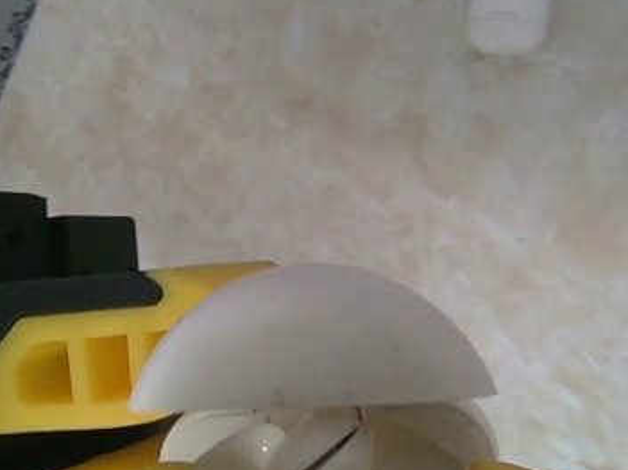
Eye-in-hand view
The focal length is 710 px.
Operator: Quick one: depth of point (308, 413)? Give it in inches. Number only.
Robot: 3.7
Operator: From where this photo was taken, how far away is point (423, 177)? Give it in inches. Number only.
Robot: 16.3
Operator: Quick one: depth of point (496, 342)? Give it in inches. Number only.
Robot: 15.3
